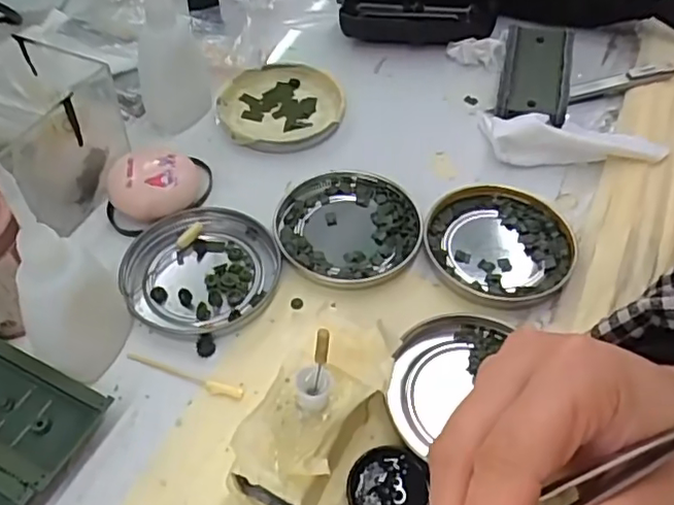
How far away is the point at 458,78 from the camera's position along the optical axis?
44.3 centimetres

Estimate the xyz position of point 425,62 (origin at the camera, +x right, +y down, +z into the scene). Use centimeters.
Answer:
(6.4, -13.7, 45.5)

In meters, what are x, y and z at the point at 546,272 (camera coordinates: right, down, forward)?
(0.110, 0.011, 0.330)

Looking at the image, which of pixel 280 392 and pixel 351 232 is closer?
pixel 280 392

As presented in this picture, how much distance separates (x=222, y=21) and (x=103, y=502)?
0.352 m

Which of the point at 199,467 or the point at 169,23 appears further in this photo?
the point at 169,23

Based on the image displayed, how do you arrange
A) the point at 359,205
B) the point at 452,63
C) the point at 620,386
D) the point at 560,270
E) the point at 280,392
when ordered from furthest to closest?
the point at 452,63 → the point at 359,205 → the point at 560,270 → the point at 280,392 → the point at 620,386

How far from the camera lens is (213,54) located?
428 mm

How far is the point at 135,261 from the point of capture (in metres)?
0.332

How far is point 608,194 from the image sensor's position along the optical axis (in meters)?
0.362

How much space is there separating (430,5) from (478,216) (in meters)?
0.208

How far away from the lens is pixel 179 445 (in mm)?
272

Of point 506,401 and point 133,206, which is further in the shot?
point 133,206

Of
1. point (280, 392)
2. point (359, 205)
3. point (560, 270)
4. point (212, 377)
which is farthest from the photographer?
point (359, 205)

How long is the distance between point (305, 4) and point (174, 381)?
12.72 inches

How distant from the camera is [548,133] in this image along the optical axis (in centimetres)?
37.4

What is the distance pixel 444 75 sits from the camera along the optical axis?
447 millimetres

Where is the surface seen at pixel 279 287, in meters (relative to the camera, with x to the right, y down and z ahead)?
(-0.029, 0.018, 0.323)

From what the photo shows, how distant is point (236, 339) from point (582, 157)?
0.235 m

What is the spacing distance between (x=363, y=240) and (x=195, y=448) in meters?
0.139

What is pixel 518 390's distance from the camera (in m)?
0.190

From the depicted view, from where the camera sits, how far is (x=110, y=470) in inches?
10.48

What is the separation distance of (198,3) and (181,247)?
23.6cm
